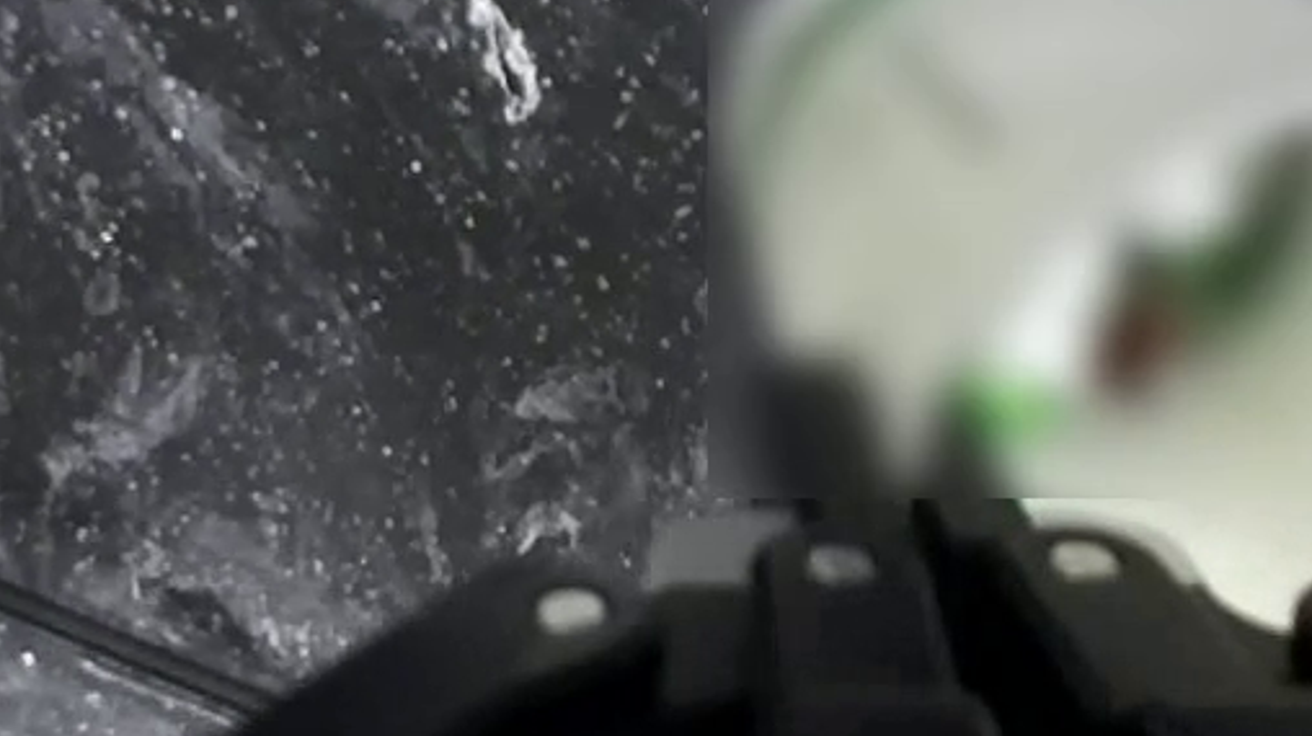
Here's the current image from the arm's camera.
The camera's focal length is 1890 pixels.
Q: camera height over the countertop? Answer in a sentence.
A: It's 11 inches up.
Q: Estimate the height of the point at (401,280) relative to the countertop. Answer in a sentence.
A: Its height is 0 inches.
